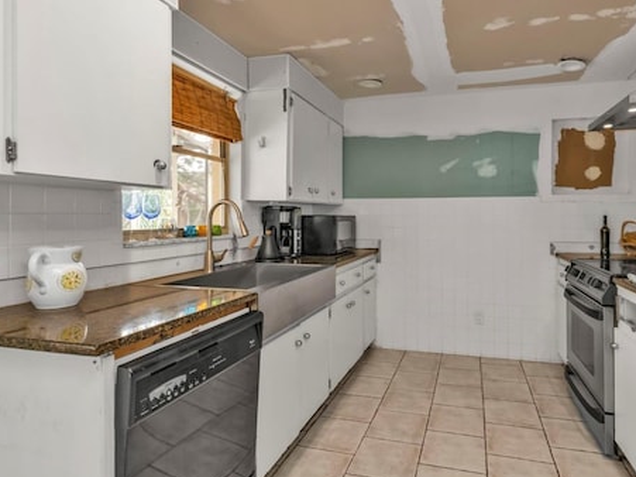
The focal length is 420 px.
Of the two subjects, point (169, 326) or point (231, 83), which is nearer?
point (169, 326)

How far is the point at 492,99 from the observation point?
11.3 feet

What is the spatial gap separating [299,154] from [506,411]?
2.15 m

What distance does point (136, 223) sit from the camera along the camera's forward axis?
2.13 metres

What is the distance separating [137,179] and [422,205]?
2629 millimetres

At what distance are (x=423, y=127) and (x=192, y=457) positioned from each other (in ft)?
10.4

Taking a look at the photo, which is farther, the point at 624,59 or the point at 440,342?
the point at 440,342

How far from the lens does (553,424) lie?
234 cm

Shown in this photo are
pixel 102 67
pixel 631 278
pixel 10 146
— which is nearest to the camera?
pixel 10 146

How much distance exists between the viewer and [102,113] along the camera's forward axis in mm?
1426

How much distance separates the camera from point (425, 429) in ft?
7.70

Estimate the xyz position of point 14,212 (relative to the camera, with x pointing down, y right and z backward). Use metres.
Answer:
(-0.09, -1.01, -1.52)

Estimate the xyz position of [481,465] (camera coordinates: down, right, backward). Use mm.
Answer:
(1098, 799, -1987)

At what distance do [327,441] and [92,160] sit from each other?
1.76 m

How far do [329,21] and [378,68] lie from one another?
807mm

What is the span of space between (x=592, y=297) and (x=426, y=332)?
5.62 feet

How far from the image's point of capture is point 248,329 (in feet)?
5.15

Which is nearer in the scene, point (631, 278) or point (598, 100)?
point (631, 278)

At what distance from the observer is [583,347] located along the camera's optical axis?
238cm

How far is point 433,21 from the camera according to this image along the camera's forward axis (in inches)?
88.9

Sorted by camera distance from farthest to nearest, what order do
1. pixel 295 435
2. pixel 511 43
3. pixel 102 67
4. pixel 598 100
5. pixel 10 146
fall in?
pixel 598 100 → pixel 511 43 → pixel 295 435 → pixel 102 67 → pixel 10 146

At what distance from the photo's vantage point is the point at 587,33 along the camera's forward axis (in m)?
2.30

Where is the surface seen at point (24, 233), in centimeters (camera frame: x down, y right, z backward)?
(-2, -100, -155)
